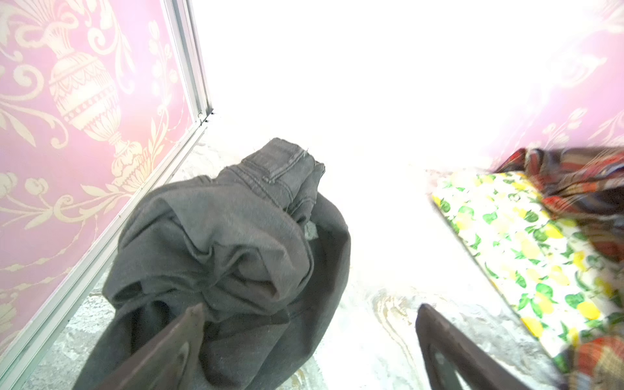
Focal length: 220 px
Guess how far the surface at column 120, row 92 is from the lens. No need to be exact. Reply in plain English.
Maybe 311 millimetres.
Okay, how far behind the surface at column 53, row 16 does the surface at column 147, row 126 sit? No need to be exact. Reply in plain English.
Close to 152 millimetres.
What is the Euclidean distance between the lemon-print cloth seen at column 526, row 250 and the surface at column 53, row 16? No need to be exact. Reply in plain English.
About 638 millimetres apart.
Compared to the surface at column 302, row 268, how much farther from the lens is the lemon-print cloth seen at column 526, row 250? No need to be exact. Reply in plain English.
Estimated 140 millimetres.
